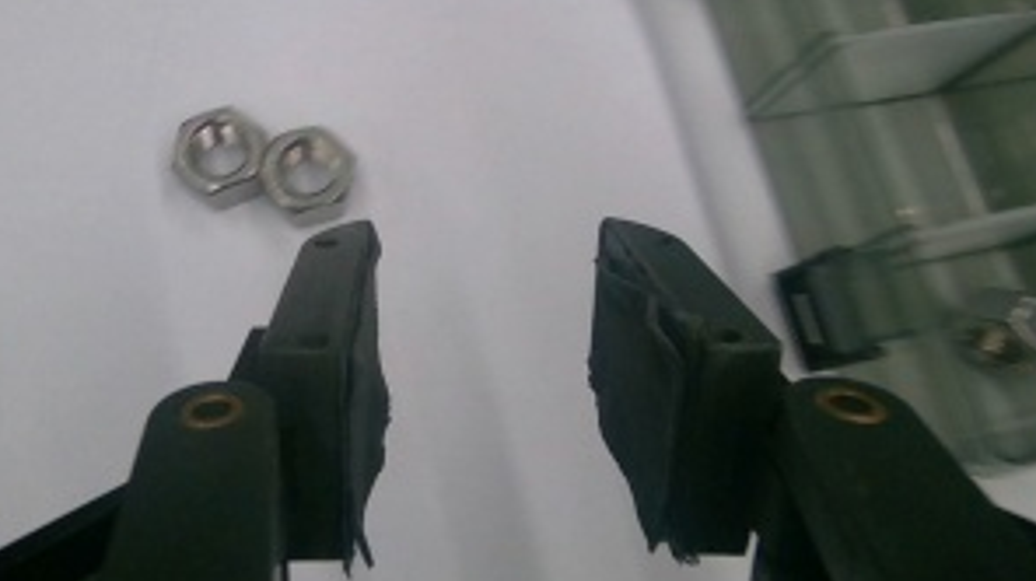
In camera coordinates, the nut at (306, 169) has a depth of 19.4 cm.
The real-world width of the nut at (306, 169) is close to 2.4 cm.
